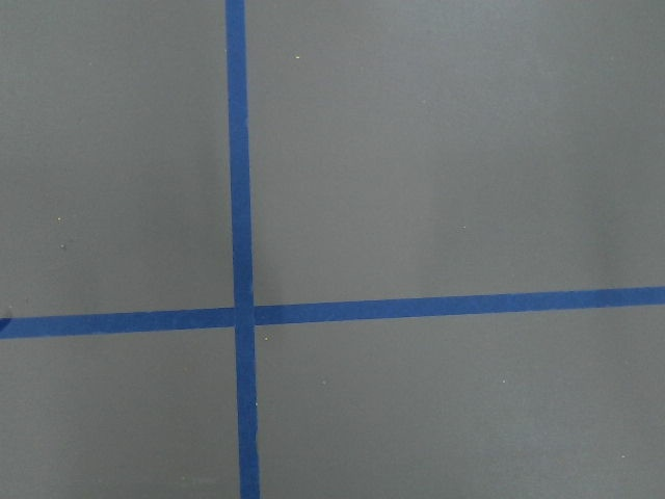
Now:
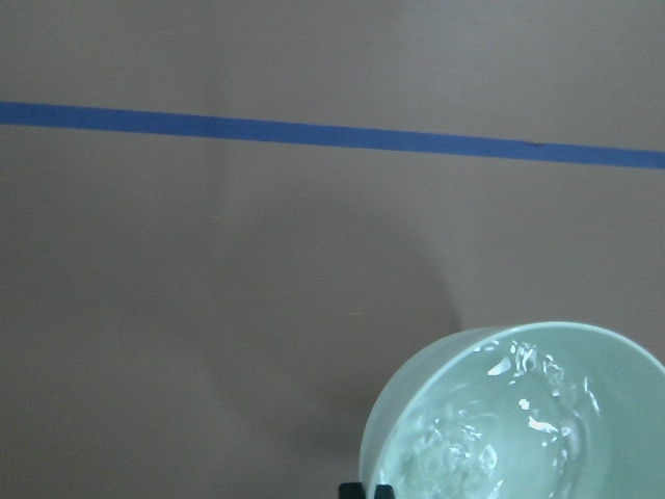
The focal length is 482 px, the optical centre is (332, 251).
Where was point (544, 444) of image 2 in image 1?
out of view
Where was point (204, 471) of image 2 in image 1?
out of view
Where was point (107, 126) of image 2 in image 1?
[482, 308]
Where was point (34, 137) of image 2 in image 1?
[429, 325]
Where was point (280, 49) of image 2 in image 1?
[607, 222]
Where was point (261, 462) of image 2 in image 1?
out of view
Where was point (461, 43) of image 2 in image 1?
out of view
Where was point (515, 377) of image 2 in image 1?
out of view
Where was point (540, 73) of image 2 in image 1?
out of view
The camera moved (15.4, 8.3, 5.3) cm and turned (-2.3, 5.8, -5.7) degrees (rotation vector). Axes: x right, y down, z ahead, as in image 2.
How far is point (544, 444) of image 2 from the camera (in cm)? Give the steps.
In image 1: out of view, so can't triangulate
Estimated depth ≈ 21.0 cm
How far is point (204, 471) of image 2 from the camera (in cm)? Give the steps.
In image 1: out of view, so can't triangulate
Estimated depth ≈ 22.9 cm
